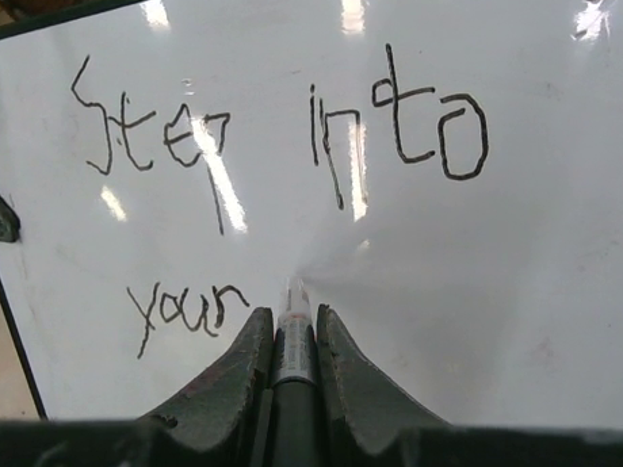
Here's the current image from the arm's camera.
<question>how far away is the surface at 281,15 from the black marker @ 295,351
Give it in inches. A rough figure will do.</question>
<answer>5 inches.</answer>
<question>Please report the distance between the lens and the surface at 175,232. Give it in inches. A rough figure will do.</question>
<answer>10 inches.</answer>
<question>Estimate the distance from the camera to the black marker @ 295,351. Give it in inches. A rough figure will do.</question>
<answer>5 inches.</answer>
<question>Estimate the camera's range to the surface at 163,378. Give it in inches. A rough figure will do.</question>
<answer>11 inches.</answer>
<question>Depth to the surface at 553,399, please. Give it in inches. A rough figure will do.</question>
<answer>8 inches.</answer>
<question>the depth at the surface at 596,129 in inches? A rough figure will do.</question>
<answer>7 inches.</answer>
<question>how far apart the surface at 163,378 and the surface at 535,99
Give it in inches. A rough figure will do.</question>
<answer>9 inches.</answer>
